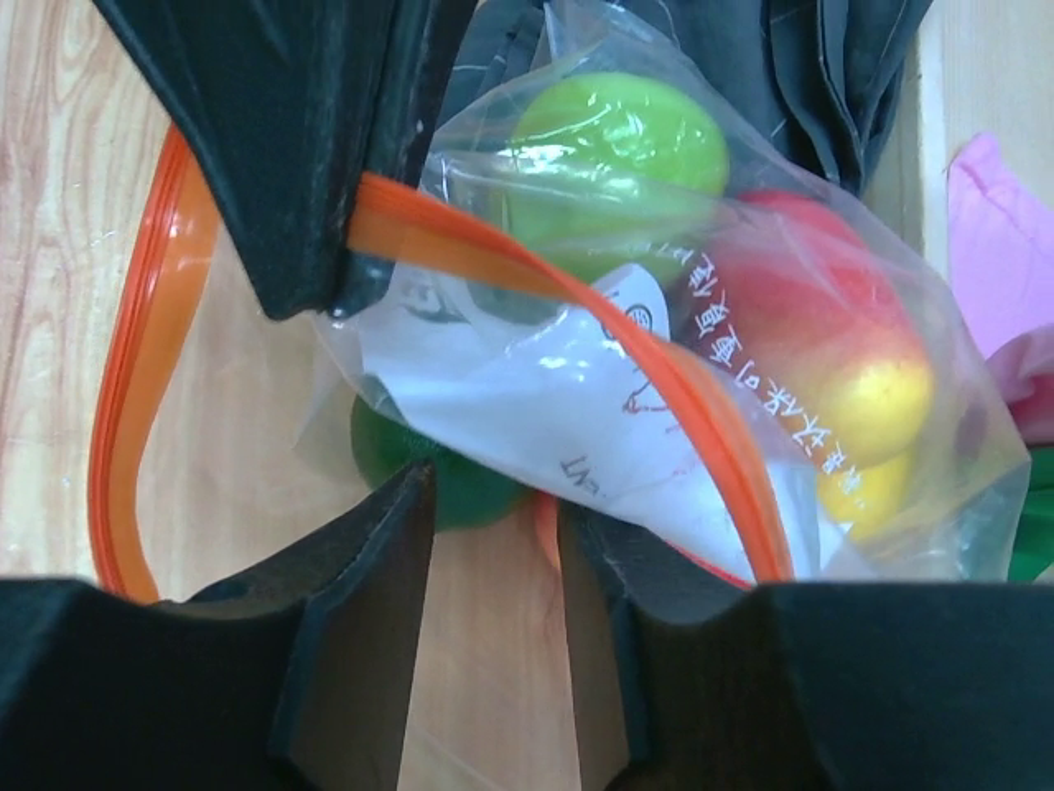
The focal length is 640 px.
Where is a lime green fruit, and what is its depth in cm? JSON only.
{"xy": [613, 139], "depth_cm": 18.1}
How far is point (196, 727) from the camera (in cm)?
4.8
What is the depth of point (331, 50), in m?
0.075
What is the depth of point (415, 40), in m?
0.081
